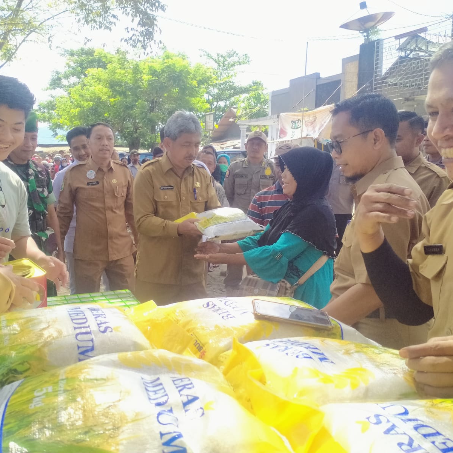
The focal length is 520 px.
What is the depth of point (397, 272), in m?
1.19
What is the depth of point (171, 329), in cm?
111.3
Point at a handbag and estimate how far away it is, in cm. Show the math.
Position in the image: (278, 287)
Opposite edges: (239, 293), (327, 260)
Apparent size = sqrt((327 - 239)^2 + (293 - 260)^2) = 94 px
Real size ≈ 32.1 cm
Distance from the camera = focal length * real size / apparent size = 520 * 32.1 / 94 = 177.6 cm
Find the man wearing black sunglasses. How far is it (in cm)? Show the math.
Position in the image: (365, 170)
Opposite edges: (367, 95), (375, 340)
Apparent size = sqrt((375 - 367)^2 + (340 - 95)^2) = 245 px
Real size ≈ 69.4 cm
Distance from the camera = focal length * real size / apparent size = 520 * 69.4 / 245 = 147.3 cm
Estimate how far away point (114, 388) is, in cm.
83.9
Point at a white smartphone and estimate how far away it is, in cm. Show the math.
Position in the image: (290, 313)
Opposite edges: (252, 306), (331, 321)
Apparent size = sqrt((331 - 252)^2 + (321 - 306)^2) = 80 px
Real size ≈ 17.5 cm
Distance from the camera = focal length * real size / apparent size = 520 * 17.5 / 80 = 113.8 cm
